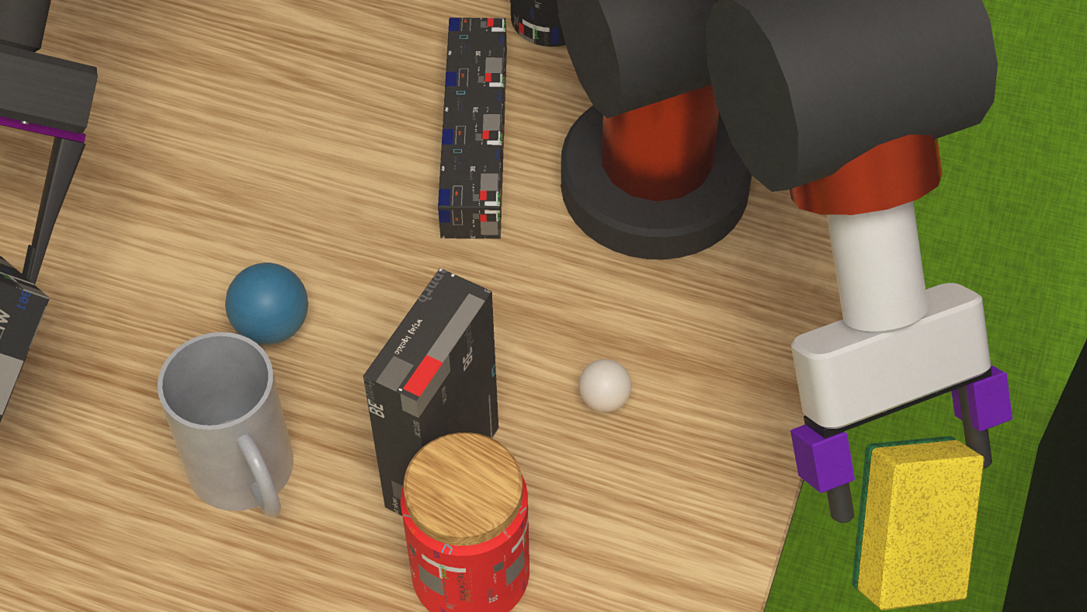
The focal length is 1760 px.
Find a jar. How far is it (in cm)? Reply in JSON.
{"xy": [467, 525], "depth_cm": 101.2}
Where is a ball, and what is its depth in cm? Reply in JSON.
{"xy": [266, 303], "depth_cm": 118.7}
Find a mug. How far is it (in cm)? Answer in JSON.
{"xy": [223, 395], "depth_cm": 116.5}
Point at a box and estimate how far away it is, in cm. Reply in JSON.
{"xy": [432, 377], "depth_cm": 102.2}
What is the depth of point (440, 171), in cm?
126.9
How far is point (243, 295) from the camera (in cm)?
119.0
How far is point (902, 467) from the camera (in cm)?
100.3
